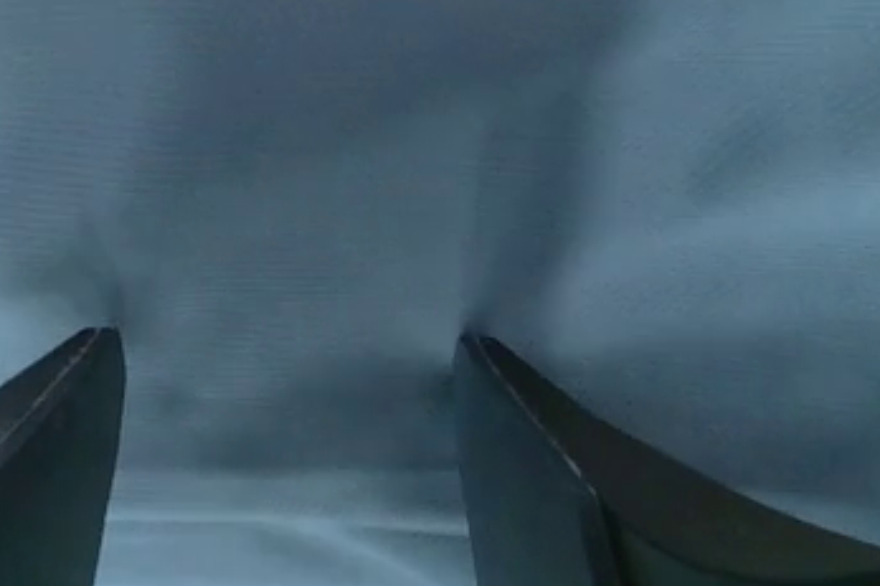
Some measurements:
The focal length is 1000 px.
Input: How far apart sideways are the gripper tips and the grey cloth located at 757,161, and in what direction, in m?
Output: 0.061 m right, more or less.
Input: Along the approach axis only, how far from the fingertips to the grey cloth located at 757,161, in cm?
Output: About 0.7 cm.
